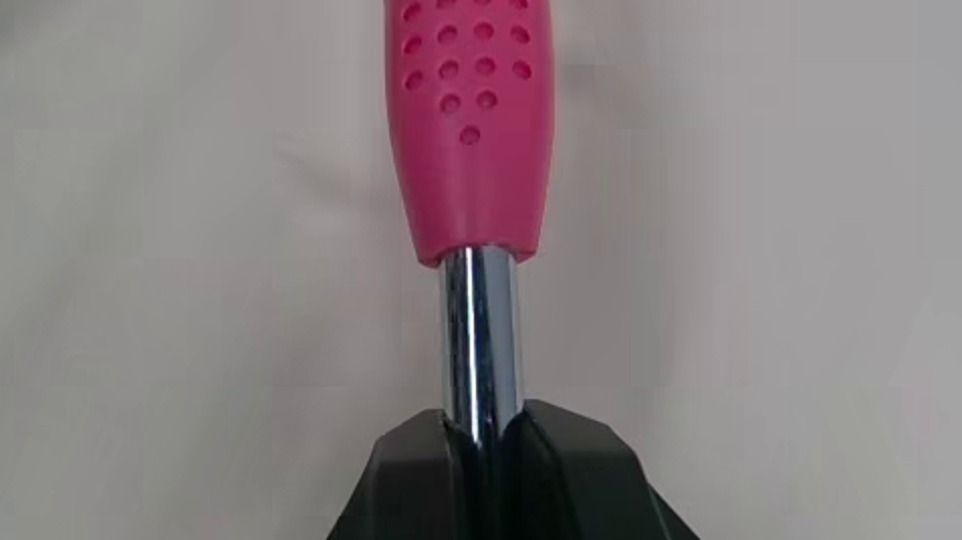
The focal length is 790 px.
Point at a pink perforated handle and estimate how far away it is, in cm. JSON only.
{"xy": [470, 51], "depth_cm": 9.8}
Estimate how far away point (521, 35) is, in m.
0.10
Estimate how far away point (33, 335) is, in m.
0.15
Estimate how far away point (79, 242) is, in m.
0.15
